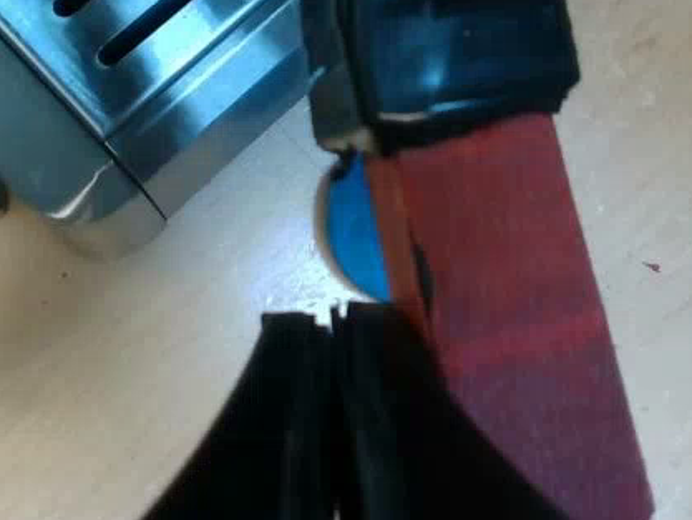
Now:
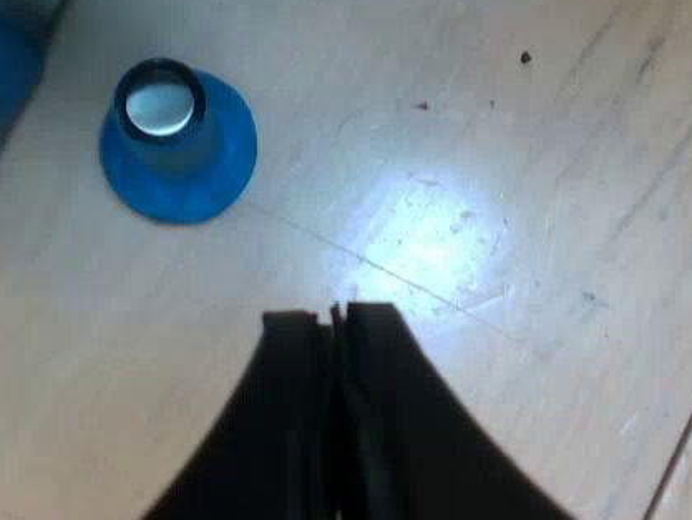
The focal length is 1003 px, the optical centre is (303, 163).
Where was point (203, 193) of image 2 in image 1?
hidden
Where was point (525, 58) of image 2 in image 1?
out of view
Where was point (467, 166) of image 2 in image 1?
[676, 344]
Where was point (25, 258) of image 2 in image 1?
[206, 275]
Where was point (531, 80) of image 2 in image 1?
out of view
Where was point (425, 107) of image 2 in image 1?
[656, 268]
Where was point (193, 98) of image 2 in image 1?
hidden
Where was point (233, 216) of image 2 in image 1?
hidden
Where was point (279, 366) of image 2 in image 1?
on the gripper
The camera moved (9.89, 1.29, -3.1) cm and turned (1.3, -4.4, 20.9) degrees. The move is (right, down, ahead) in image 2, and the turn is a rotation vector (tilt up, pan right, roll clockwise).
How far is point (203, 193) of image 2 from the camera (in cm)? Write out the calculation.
In image 1: hidden, so can't triangulate
Depth ≈ 31.7 cm
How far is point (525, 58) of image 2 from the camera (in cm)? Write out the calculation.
In image 1: out of view, so can't triangulate
Depth ≈ 34.3 cm
